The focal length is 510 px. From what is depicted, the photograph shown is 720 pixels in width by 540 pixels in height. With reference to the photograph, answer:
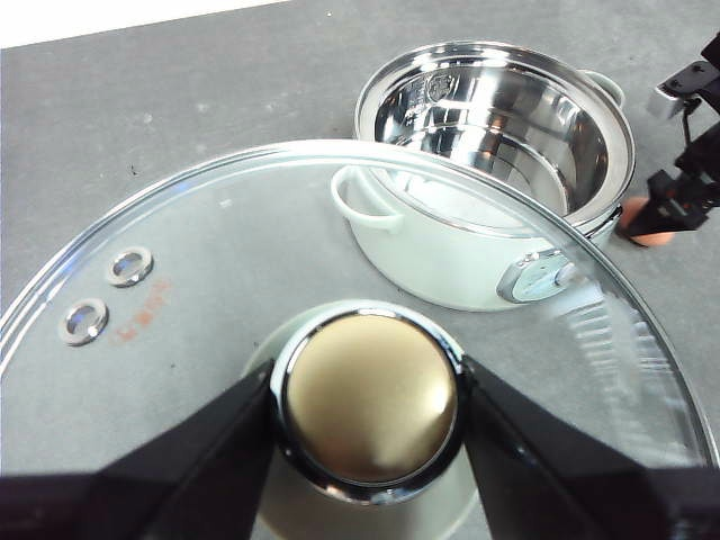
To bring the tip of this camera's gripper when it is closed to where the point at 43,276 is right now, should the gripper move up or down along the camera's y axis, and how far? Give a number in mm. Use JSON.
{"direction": "up", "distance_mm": 25}

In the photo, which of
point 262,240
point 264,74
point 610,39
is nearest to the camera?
point 262,240

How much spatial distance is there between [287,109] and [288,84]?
48 millimetres

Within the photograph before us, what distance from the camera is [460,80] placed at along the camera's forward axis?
1.655 ft

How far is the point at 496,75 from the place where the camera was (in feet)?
1.642

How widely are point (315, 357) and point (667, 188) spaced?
0.450 metres

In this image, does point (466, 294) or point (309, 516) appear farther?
point (466, 294)

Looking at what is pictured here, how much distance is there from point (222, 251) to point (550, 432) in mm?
448

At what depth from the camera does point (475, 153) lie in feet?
1.817

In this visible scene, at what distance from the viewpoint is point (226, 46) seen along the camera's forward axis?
695 mm

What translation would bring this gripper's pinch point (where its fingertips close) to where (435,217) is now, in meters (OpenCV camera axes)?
(0.050, -0.066, 0.248)

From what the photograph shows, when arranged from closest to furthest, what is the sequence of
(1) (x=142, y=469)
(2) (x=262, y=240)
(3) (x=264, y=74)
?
(1) (x=142, y=469), (2) (x=262, y=240), (3) (x=264, y=74)

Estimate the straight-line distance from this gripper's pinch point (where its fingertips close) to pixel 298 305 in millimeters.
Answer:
348

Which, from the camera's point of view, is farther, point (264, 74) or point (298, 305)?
point (264, 74)

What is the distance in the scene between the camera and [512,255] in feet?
1.278

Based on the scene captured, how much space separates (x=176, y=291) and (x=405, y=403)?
1.358ft

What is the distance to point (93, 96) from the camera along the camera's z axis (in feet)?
2.061

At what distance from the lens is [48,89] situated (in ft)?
2.073

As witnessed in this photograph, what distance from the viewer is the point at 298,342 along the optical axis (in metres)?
0.113

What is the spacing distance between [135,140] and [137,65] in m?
0.138

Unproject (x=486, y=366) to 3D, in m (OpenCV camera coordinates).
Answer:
(0.106, 0.086, 0.459)

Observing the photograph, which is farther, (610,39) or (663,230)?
(610,39)

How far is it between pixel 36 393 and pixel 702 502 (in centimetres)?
48.9

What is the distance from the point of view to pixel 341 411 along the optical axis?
104 mm

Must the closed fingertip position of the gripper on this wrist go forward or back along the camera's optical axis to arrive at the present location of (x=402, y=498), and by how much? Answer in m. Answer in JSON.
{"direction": "back", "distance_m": 0.033}

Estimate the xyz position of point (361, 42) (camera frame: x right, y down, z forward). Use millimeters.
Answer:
(-9, -320, 717)

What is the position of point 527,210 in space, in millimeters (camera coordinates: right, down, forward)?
(58, -22, 186)
